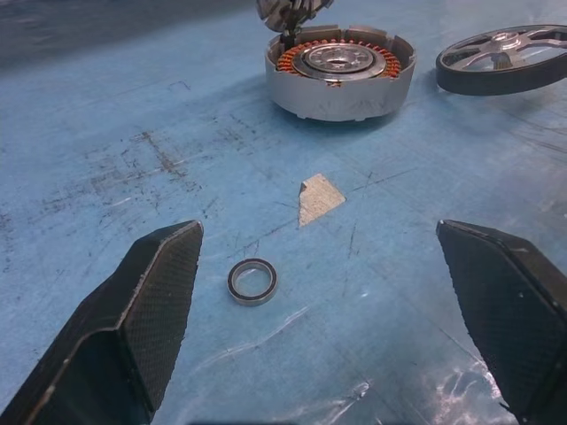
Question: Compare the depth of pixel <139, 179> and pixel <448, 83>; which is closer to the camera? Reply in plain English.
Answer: Looks like pixel <139, 179>.

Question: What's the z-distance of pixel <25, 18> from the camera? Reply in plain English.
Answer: Roughly 39.4 cm.

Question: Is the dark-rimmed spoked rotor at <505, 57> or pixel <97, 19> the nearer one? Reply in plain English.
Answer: The dark-rimmed spoked rotor at <505, 57>.

